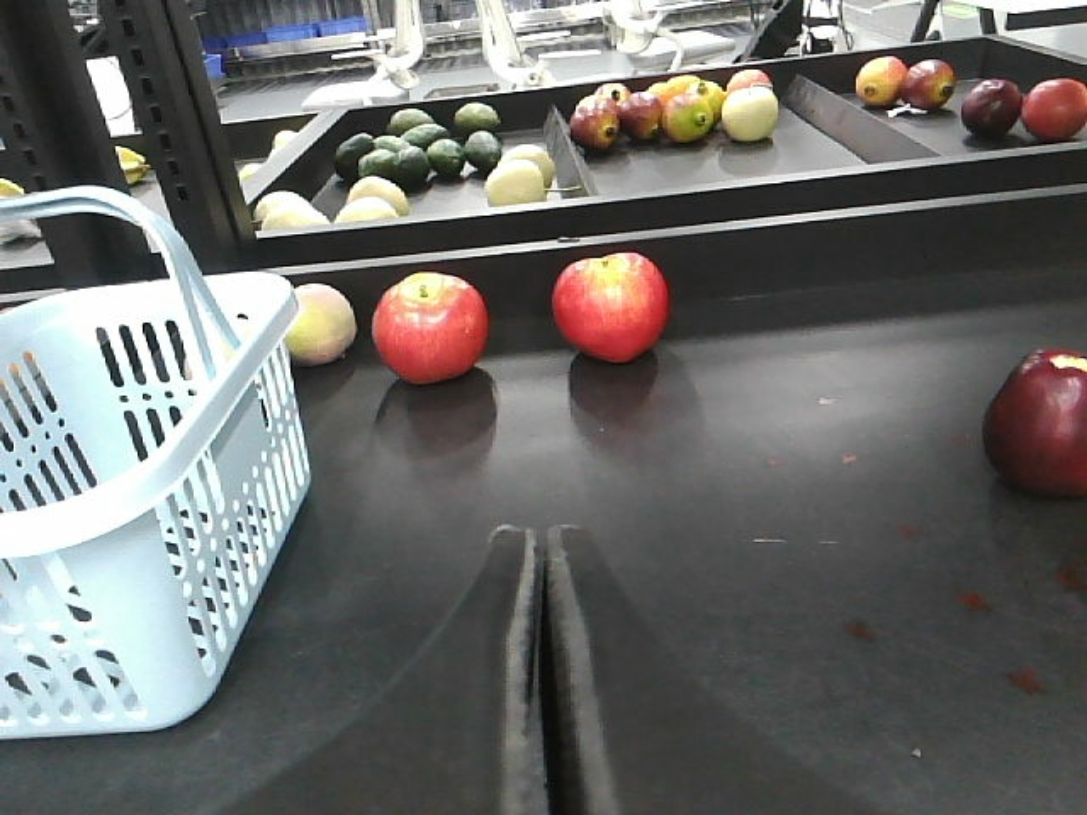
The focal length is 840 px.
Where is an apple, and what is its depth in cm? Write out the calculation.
Pixel: (428, 326)
Endpoints: (372, 327), (488, 327)
Size in pixels = 488 - 372 = 116 px
True size ≈ 9.6 cm
Depth = focal length · true size / size in pixels = 840 · 9.6 / 116 = 69.5 cm
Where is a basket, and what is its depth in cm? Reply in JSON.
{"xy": [157, 466], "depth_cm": 35.9}
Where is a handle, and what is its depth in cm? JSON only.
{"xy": [77, 199], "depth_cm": 38.7}
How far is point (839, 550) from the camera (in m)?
0.487
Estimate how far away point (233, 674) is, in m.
0.456
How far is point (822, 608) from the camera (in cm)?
44.9
